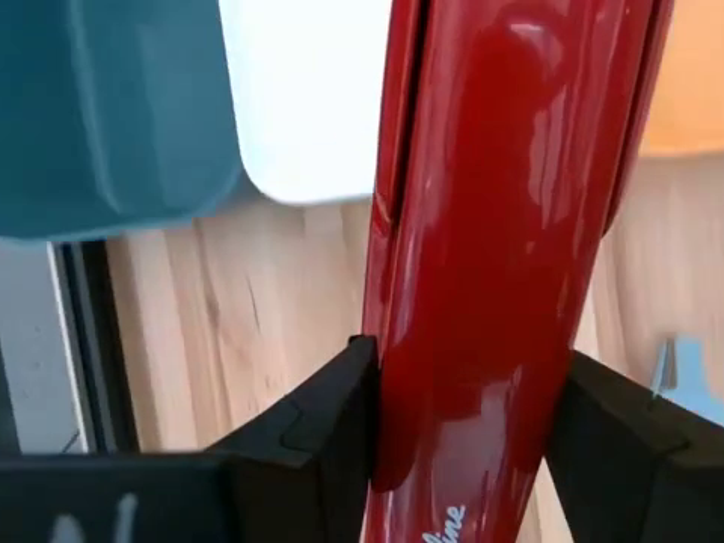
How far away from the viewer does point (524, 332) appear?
7.7cm

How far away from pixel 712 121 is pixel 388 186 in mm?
248

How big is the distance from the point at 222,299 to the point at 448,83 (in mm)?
265

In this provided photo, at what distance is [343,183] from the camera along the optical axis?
0.707ft

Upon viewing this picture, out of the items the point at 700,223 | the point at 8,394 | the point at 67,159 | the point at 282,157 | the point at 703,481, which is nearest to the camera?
the point at 703,481

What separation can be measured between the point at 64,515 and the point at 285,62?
24.3cm

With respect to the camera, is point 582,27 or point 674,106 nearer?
point 582,27

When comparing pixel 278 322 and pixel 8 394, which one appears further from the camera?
pixel 8 394

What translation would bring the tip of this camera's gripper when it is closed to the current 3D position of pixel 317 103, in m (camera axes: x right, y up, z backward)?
(-0.043, 0.104, -0.139)

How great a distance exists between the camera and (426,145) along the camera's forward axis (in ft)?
0.245

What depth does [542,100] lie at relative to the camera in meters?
0.067

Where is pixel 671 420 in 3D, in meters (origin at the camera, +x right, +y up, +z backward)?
(0.042, -0.020, -0.062)

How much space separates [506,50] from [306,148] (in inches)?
6.89

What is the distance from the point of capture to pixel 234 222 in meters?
0.307

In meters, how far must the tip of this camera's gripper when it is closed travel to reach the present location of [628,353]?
0.203

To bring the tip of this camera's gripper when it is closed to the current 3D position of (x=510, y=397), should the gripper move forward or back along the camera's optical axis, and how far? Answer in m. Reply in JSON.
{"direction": "back", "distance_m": 0.028}

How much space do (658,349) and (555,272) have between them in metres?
0.233

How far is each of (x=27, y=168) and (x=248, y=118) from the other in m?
0.140

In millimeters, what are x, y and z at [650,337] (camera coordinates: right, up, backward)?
(163, -37, -258)

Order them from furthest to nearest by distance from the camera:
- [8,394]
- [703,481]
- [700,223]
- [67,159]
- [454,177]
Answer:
[8,394]
[67,159]
[700,223]
[454,177]
[703,481]

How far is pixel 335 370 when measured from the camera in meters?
0.086

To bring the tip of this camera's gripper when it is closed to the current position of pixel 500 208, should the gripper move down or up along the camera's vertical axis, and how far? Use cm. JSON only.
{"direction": "up", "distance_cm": 3.0}

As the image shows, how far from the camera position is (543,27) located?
65mm

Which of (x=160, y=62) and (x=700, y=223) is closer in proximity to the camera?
(x=700, y=223)

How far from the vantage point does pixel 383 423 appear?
3.51 inches

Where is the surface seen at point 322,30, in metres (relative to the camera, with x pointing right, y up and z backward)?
(-0.020, 0.122, -0.251)

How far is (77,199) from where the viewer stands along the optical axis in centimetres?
29.7
